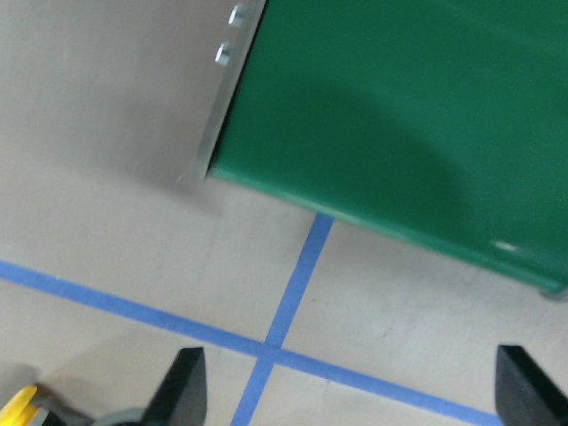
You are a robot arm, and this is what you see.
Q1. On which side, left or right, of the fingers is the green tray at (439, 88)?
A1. right

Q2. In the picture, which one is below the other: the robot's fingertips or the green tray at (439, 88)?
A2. the robot's fingertips

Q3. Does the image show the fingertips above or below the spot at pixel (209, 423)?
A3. above

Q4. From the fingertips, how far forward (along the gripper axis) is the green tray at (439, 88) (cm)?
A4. 1.9

